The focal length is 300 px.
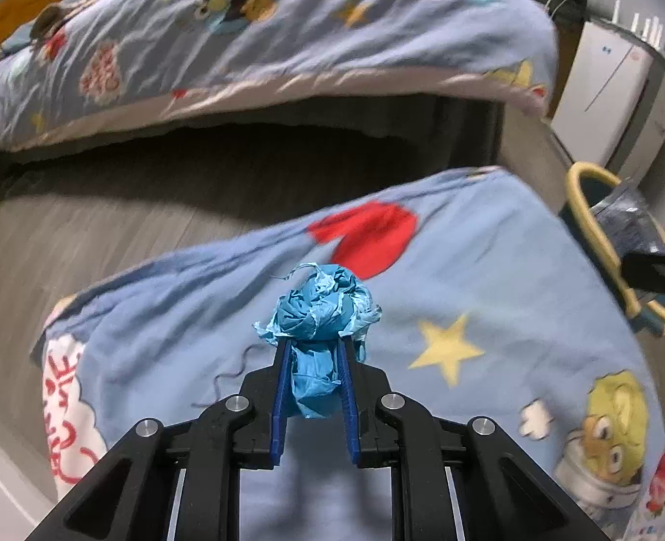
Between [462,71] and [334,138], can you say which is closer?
[462,71]

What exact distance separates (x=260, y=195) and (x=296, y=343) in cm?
52.4

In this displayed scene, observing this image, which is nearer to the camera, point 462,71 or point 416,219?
point 416,219

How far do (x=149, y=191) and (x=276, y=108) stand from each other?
380mm

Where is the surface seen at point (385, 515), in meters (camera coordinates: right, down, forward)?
(0.033, 0.140, 0.127)

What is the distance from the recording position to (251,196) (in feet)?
1.93

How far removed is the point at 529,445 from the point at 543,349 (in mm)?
74

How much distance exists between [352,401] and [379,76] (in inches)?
14.71

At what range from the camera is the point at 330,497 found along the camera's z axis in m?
0.13

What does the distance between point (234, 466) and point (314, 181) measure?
1.990 feet

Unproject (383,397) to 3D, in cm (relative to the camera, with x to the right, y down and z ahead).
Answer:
(1.5, 3.6, 7.9)

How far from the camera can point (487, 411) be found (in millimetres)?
163

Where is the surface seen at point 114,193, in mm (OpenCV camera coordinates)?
(-557, -200, 598)

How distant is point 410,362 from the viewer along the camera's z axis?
182 mm

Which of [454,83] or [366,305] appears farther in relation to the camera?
[454,83]

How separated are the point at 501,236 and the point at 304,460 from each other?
0.789ft

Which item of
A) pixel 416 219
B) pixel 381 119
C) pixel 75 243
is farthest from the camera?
pixel 75 243

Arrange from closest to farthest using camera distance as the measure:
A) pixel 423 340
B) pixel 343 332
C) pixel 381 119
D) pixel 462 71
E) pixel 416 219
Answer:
pixel 343 332
pixel 423 340
pixel 416 219
pixel 462 71
pixel 381 119

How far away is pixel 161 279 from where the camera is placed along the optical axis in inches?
7.50

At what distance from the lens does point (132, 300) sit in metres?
0.18

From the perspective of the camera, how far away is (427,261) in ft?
0.74

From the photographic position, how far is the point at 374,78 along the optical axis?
0.32m

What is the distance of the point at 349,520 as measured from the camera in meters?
0.12
